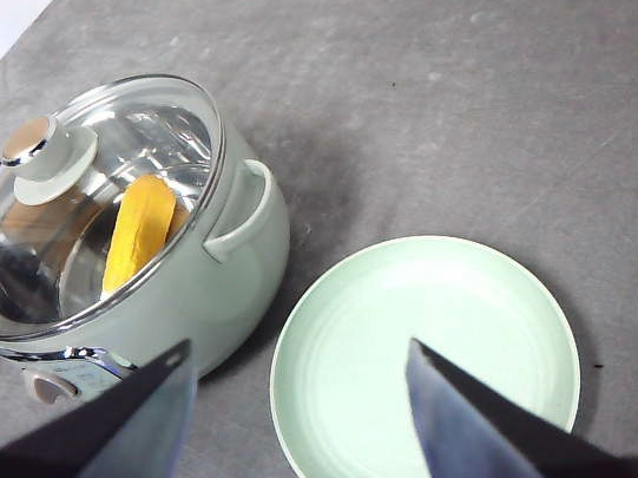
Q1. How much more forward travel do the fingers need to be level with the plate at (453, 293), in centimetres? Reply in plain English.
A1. Roughly 23.3 centimetres ahead of the tips.

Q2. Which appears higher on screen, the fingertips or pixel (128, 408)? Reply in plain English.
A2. The fingertips are higher in the picture.

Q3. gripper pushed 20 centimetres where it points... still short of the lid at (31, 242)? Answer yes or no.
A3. yes

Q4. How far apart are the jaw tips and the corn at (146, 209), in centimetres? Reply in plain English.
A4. 34.6 centimetres, roughly.

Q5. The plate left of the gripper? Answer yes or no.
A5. no

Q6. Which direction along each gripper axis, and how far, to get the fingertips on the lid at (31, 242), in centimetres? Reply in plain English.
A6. Shift 23.8 centimetres left, 9.2 centimetres down and 32.8 centimetres forward.

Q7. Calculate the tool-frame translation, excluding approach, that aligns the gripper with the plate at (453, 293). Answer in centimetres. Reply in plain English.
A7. Shift 11.1 centimetres right and 9.7 centimetres down.

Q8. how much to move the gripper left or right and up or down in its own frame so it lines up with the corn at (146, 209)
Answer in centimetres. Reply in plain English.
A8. Move 13.0 centimetres left and 5.8 centimetres down.

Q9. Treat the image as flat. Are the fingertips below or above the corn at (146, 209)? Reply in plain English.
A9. The fingertips appear below the corn at (146, 209) in the image.

